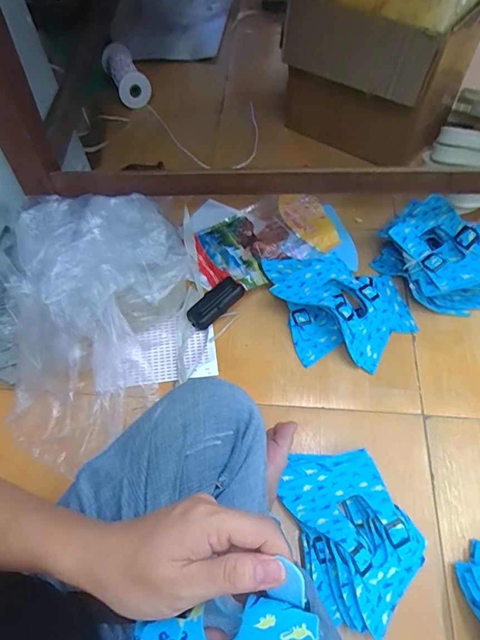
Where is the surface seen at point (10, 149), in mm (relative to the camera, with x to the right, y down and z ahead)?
(-378, -274, 691)

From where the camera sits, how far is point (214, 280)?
0.785 m

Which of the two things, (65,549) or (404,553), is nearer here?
(65,549)

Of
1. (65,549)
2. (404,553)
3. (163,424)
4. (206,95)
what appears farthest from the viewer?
(206,95)

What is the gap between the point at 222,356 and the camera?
0.697 m

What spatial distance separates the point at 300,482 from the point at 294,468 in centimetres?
2.2

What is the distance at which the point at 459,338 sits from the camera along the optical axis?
71.2cm

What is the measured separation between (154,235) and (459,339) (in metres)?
0.550

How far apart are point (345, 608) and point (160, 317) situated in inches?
20.51

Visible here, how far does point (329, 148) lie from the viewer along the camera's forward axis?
3.447ft

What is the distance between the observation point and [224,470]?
15.76 inches

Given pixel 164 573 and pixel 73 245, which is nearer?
pixel 164 573

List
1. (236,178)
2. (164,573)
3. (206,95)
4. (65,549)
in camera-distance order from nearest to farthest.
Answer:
(164,573)
(65,549)
(236,178)
(206,95)

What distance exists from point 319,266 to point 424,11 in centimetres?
46.0

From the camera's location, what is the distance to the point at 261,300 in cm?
74.9

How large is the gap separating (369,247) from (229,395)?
0.550m

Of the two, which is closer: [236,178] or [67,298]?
[67,298]

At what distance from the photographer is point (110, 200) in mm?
697

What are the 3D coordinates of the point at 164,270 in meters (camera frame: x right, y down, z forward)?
(-0.131, -0.080, 0.702)

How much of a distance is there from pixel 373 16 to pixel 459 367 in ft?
2.123

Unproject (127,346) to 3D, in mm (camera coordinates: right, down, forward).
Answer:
(-184, 46, 648)

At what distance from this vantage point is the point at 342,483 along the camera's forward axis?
53.8cm

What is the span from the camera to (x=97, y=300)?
61.9 centimetres
